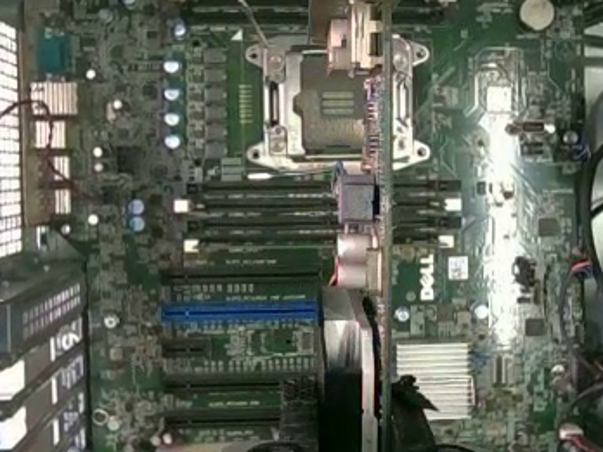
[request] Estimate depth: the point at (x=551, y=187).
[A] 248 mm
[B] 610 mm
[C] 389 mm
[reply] [C] 389 mm
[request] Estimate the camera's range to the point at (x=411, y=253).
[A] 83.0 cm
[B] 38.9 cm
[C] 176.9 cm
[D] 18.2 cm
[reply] [B] 38.9 cm
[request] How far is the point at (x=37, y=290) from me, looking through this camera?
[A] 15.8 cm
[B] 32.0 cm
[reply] [B] 32.0 cm
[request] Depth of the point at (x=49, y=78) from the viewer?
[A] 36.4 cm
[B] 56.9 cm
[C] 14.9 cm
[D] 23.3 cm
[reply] [A] 36.4 cm
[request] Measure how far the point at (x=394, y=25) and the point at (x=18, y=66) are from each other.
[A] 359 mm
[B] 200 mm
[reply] [B] 200 mm
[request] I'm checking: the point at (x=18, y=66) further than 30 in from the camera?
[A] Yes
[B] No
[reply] [B] No
